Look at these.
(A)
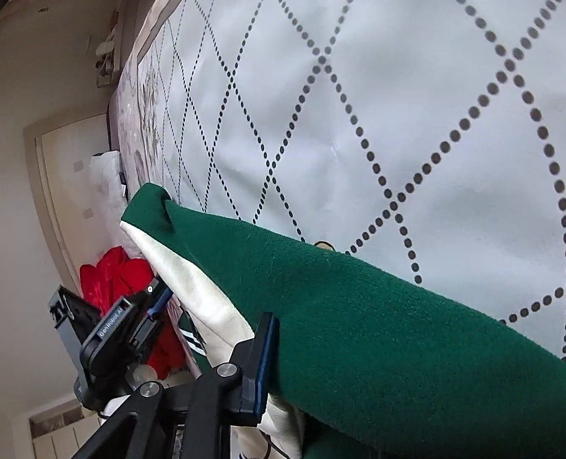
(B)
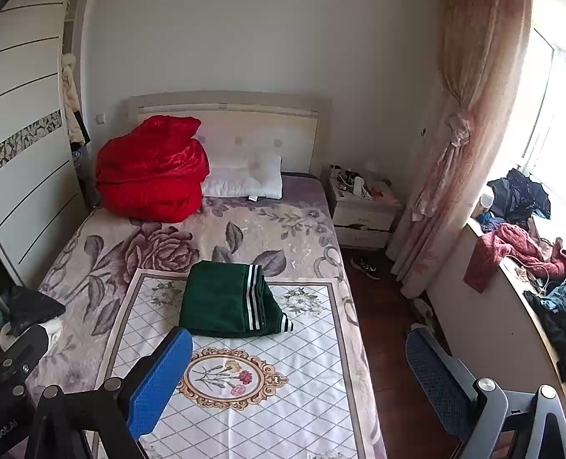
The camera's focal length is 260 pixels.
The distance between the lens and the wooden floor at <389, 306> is 177.8 centimetres.
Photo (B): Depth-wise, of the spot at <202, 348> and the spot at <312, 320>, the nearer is the spot at <202, 348>.
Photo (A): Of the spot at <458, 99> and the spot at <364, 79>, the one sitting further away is the spot at <364, 79>.
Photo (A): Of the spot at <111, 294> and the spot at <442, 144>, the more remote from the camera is the spot at <111, 294>.
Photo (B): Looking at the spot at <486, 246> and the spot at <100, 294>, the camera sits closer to the spot at <100, 294>.
